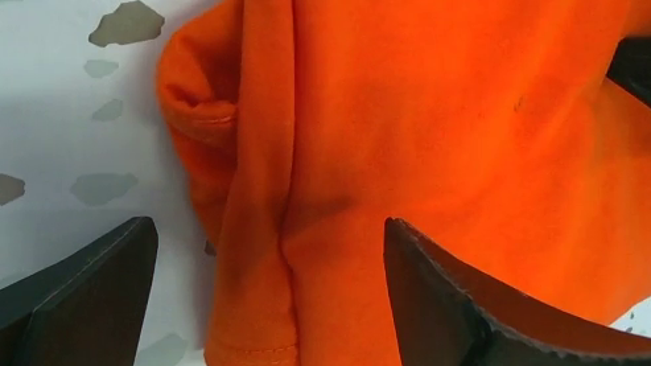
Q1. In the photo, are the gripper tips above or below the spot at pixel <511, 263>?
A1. Above

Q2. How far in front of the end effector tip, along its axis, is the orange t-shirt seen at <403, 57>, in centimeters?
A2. 3.6 centimeters

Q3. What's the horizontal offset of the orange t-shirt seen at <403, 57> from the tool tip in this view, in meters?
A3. Right 0.039 meters

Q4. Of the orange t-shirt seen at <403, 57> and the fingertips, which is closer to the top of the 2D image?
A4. The orange t-shirt seen at <403, 57>

